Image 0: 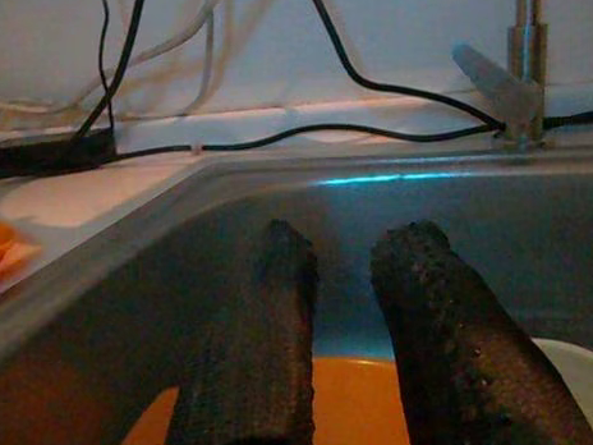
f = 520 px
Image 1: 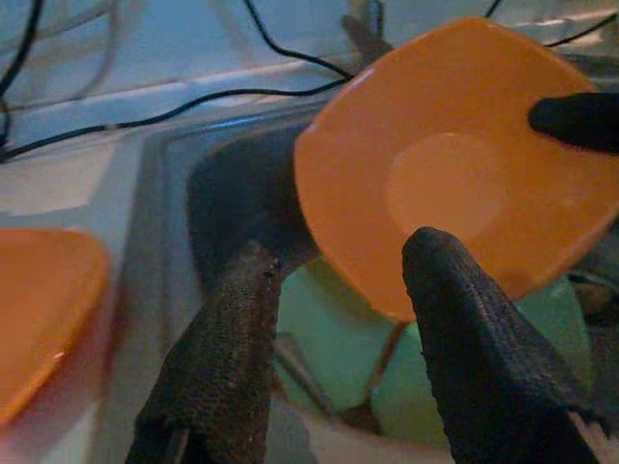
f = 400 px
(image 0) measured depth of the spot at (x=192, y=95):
0.526 m
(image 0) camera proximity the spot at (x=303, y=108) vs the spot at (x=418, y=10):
the spot at (x=418, y=10)
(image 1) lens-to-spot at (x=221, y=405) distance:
0.058 m
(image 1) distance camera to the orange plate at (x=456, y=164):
0.313 m
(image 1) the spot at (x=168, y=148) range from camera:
0.369 m
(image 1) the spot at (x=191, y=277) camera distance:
0.200 m
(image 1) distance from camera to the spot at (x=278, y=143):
0.410 m
